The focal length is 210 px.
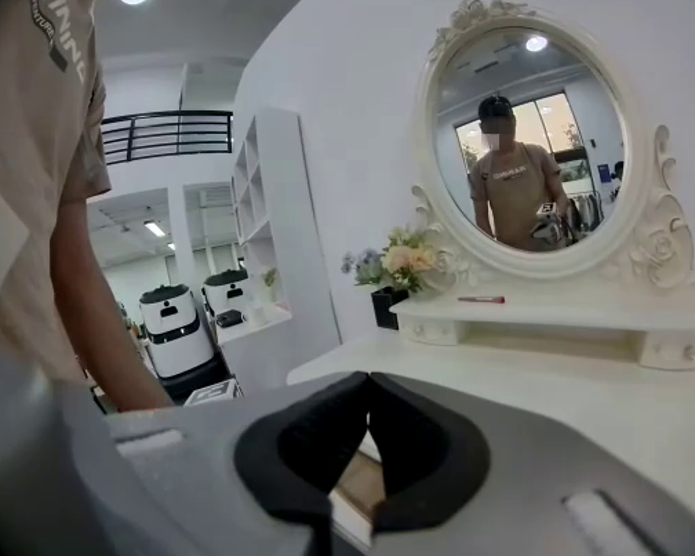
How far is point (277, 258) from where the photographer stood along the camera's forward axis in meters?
1.038

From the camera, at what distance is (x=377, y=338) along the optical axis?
61.8 cm

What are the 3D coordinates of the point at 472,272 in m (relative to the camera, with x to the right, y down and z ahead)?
(0.321, -0.012, 0.482)

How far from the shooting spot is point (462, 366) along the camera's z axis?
381 millimetres

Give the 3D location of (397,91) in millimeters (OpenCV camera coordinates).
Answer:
(152, -611, 525)

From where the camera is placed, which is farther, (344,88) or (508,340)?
(344,88)

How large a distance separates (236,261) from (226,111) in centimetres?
265.6

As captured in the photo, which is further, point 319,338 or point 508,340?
point 319,338

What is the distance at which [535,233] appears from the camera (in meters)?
0.358

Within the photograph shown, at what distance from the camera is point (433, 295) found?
1.878 ft

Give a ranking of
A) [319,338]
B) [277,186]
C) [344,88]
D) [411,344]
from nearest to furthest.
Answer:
[411,344]
[344,88]
[277,186]
[319,338]

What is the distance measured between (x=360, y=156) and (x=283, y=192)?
0.495 m

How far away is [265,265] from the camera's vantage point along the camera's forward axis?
1.658 m

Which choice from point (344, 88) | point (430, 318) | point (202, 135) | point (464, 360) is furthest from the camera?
point (202, 135)

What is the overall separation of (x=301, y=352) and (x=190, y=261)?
257.5cm

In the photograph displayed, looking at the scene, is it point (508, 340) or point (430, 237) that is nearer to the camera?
point (508, 340)

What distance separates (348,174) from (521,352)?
85.8cm

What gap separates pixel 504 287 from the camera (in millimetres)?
421

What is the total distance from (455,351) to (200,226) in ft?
13.365

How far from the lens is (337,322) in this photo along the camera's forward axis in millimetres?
1227

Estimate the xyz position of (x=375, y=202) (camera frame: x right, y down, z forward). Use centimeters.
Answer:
(10.2, -28.2, 73.6)

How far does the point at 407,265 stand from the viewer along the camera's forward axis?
52.8 centimetres

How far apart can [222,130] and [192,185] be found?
1076 millimetres
